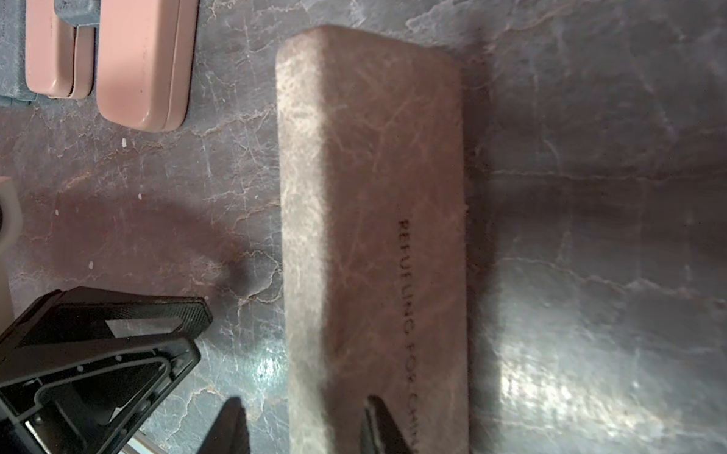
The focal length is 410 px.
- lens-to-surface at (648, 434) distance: 151 millimetres
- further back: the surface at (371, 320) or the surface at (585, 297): the surface at (585, 297)
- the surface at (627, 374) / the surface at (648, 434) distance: 17 millimetres
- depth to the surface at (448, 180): 139 millimetres
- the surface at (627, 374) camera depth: 152 millimetres
